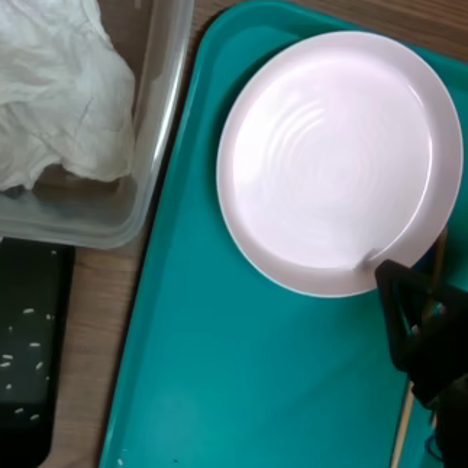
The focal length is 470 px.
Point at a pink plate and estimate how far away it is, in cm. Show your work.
Location: (339, 164)
Edge pixels: (339, 32), (339, 296)
Size in pixels = 296 - 32 = 264 px
Real size ≈ 18.7 cm
Depth = focal length * real size / size in pixels = 470 * 18.7 / 264 = 33.3 cm
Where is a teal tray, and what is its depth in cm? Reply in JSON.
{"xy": [262, 387], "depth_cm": 38.0}
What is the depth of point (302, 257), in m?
0.355
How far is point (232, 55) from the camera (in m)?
0.320
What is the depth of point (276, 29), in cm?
32.2
